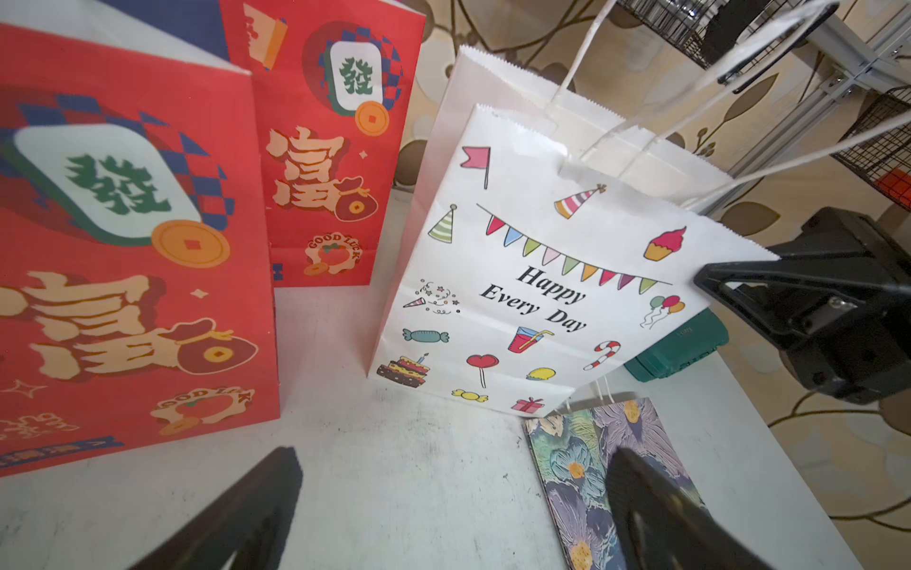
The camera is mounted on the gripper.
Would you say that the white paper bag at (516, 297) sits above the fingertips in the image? Yes
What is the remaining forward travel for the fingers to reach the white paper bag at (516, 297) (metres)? 0.147m
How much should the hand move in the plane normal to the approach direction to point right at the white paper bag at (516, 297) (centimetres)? Right 4.7cm and down 2.8cm
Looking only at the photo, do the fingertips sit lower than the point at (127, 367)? Yes
